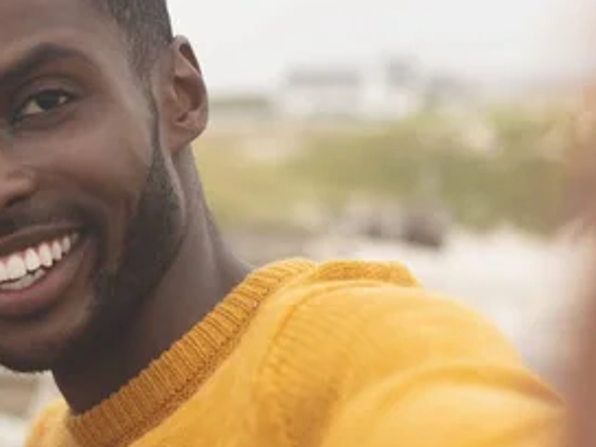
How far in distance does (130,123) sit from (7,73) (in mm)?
195

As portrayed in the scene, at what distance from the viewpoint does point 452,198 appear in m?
26.5

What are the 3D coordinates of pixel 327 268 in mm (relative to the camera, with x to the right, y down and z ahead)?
(40, 61, 1843)

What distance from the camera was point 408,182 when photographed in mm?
31006

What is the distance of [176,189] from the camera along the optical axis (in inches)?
80.6

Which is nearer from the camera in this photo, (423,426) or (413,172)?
(423,426)

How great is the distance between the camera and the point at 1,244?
1874 millimetres

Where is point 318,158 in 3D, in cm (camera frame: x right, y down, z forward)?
(47, -148, 3128)

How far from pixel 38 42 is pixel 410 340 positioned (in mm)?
756

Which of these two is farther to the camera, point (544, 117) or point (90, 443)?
point (90, 443)

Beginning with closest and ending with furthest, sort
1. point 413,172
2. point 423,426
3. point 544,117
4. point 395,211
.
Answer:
point 544,117 < point 423,426 < point 395,211 < point 413,172

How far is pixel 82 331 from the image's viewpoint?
1.96 m

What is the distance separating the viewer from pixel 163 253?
2.00m

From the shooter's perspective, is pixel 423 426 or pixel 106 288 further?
pixel 106 288

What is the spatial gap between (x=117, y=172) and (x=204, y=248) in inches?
9.0

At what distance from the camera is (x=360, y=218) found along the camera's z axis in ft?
73.6

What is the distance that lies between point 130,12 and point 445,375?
3.12 ft

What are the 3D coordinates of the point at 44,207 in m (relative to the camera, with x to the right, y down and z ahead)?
(-0.36, -0.02, 1.88)

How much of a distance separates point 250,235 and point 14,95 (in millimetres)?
22097

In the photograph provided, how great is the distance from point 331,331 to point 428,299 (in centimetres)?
12

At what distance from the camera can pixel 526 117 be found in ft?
1.78

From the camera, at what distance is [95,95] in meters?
1.95

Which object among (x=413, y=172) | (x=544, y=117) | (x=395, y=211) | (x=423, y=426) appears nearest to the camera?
(x=544, y=117)
